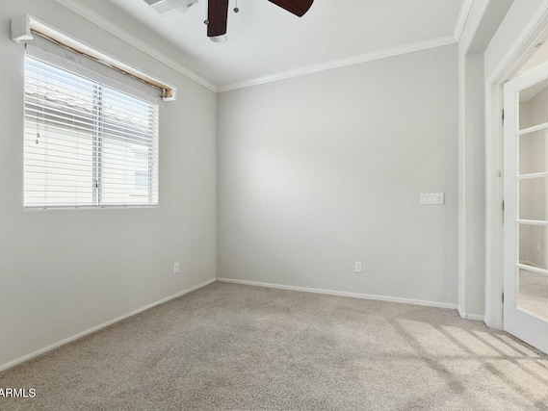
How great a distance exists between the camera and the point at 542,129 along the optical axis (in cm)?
203

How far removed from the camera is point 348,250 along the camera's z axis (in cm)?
334

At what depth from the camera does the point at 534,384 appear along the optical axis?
1.66m

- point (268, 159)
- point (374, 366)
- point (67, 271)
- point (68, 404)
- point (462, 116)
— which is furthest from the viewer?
point (268, 159)

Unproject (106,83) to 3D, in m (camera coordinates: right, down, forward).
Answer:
(-1.50, -1.10, 2.55)

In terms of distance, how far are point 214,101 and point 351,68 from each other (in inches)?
74.7

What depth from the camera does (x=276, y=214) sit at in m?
3.73

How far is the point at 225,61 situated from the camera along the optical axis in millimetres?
3335

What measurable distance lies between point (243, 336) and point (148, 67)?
110 inches

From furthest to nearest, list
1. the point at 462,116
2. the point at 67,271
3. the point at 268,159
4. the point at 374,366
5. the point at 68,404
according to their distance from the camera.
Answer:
the point at 268,159
the point at 462,116
the point at 67,271
the point at 374,366
the point at 68,404

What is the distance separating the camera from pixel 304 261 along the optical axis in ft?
11.7

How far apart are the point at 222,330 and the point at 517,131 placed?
2.90 m

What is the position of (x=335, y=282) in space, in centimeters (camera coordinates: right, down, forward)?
(74, 93, 341)

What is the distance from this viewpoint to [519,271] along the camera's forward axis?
220cm

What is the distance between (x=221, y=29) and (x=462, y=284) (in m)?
3.04

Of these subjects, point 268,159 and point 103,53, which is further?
point 268,159

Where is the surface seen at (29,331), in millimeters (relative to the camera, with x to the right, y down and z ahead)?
(-1718, 886, 2005)

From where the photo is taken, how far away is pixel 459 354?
6.60 ft

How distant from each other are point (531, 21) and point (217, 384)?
288cm

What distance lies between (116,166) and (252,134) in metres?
1.78

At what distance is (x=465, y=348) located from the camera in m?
2.09

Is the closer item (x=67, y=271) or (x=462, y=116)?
(x=67, y=271)
